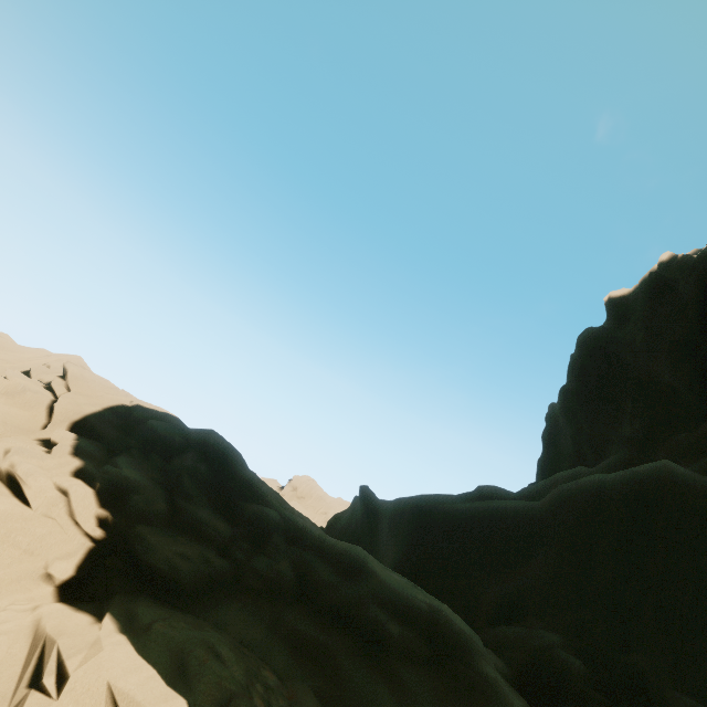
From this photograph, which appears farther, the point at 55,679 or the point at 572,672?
the point at 572,672

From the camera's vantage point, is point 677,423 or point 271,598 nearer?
point 271,598

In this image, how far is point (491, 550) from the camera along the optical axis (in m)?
14.2

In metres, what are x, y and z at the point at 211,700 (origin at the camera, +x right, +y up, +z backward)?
(-1.95, -4.76, -4.84)

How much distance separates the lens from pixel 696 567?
10211 mm

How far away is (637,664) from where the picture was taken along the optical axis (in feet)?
29.8

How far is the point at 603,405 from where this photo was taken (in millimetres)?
21453

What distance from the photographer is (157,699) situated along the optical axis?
4.53 meters

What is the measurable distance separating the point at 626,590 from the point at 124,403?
16.8m

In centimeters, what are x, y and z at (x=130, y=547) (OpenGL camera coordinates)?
(-455, -396, -723)

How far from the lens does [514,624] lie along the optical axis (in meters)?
11.6

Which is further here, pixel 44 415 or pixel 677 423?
pixel 677 423

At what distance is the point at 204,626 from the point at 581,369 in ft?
84.5

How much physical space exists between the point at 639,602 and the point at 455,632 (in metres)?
6.23

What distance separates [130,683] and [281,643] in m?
3.59

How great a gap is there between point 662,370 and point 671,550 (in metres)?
12.2

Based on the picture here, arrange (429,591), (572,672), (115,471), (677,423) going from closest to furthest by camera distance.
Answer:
1. (115,471)
2. (572,672)
3. (429,591)
4. (677,423)

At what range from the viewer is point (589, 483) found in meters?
13.0

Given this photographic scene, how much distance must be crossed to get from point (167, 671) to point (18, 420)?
24.3 ft

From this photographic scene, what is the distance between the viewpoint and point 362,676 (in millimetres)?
6945

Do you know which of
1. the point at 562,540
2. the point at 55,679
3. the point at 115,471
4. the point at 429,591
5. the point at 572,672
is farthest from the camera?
the point at 429,591

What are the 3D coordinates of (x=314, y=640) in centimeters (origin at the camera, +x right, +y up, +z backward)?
(-85, -619, -763)

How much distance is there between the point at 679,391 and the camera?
17188mm
